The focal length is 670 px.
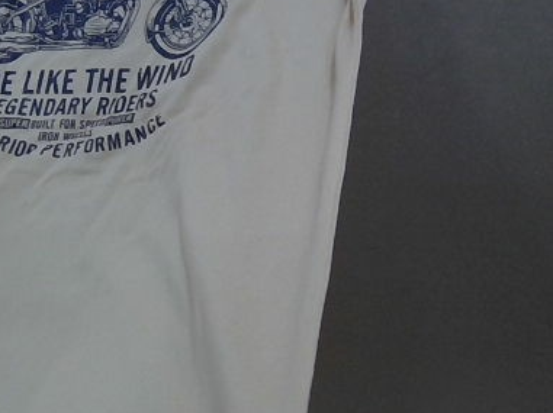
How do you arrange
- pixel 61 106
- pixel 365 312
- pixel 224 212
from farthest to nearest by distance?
pixel 61 106 → pixel 365 312 → pixel 224 212

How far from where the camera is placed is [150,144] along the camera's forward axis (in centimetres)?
36.3

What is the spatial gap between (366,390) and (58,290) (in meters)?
0.167

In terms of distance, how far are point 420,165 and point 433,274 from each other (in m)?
0.059

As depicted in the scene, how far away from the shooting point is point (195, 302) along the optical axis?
311mm

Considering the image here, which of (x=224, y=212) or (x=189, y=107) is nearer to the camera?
(x=224, y=212)

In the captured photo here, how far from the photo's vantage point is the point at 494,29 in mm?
384

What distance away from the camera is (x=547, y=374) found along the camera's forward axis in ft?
1.118

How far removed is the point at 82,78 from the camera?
15.07 inches

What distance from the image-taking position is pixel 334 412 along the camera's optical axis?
0.347m

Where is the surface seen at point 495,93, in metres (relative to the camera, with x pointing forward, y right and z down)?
(0.375, 0.118, -0.061)

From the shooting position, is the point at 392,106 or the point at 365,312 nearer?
the point at 365,312

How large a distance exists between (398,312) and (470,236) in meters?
0.055

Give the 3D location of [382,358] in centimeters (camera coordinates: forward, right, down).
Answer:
(35.1, 5.5, 7.9)

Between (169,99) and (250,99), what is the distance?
0.046 m

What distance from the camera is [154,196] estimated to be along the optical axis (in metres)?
0.348

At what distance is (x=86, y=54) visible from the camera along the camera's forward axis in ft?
1.273

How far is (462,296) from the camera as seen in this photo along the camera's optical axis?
1.159 ft

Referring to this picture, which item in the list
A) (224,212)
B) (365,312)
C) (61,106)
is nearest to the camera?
(224,212)

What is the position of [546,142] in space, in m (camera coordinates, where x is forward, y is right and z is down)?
(0.367, 0.141, -0.033)

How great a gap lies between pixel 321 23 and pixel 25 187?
0.615 feet

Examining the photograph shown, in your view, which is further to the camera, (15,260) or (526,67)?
(526,67)

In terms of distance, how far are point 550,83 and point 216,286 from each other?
8.30 inches
